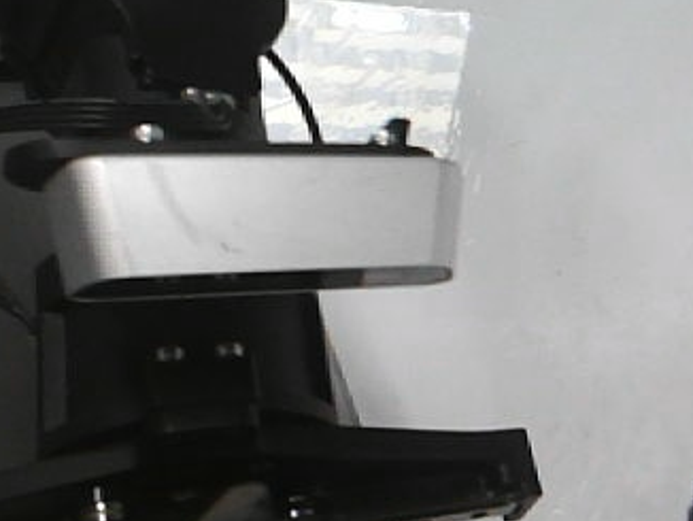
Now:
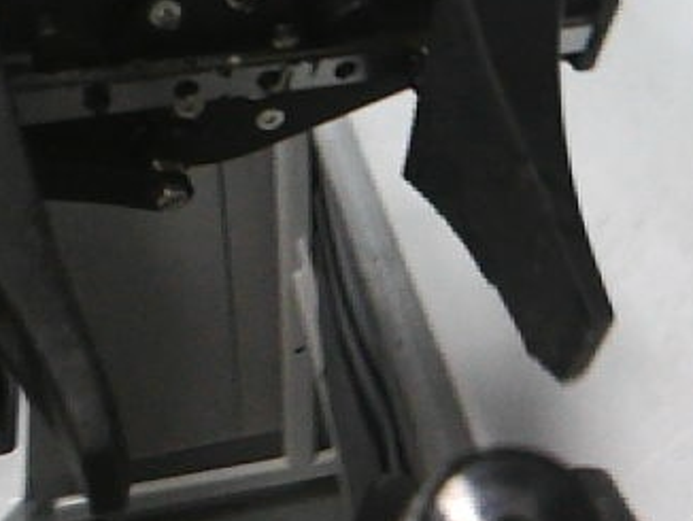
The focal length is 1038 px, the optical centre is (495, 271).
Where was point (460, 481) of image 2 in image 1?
moved
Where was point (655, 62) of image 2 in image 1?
[605, 279]
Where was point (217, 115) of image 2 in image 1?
moved
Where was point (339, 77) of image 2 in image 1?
moved
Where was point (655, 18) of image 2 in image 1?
[606, 237]
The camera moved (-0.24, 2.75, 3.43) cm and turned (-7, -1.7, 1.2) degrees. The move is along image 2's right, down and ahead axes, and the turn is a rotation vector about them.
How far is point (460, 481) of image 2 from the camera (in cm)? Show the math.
In image 1: it moved, so can't triangulate
Estimated depth ≈ 8.5 cm
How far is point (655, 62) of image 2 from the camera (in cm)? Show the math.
In image 1: (605, 279)
Lens distortion: small
With the camera's turn undone = (605, 279) rotated by (7, 1.7, -1.2) degrees = (636, 149)
Disparity in y = 149 - 62 = 87 px
Pixels from centre = 149 - 271 = -122 px
Depth = (focal length * move down - pixels from centre * move ahead) / disparity = (1038 * 2.75 - (-122) * 3.43) / 87 = (2854.5 - (-418.46)) / 87 = 3272.96 / 87 = 37.6 cm
